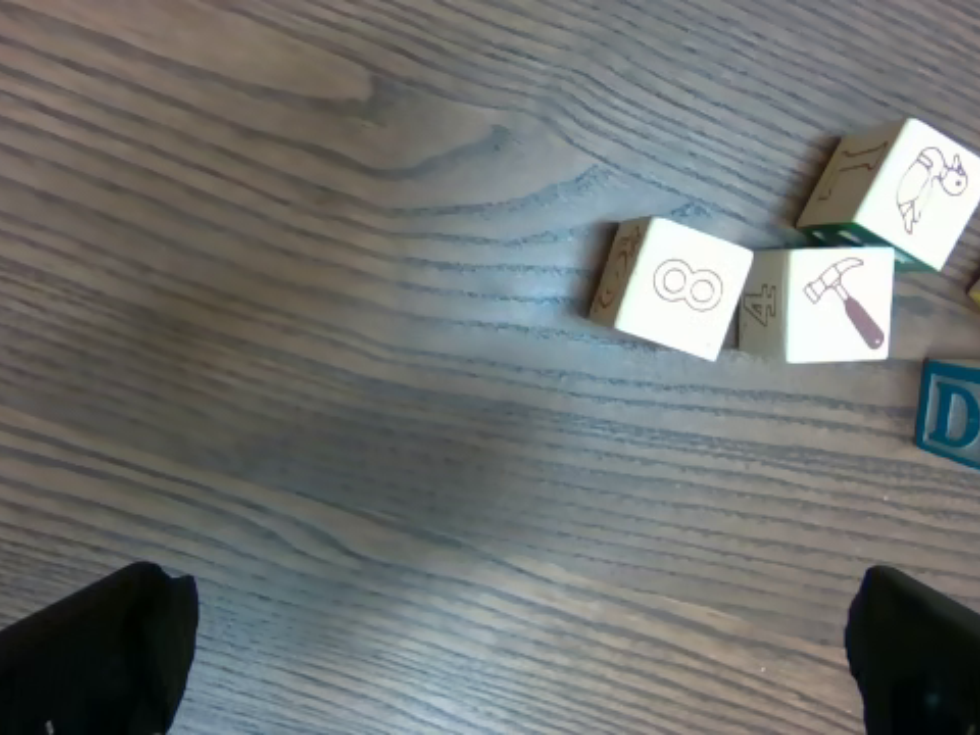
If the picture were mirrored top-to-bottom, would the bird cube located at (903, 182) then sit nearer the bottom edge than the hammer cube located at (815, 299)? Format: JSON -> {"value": "yes"}
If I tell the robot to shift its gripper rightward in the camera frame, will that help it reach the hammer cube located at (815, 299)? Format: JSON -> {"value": "yes"}
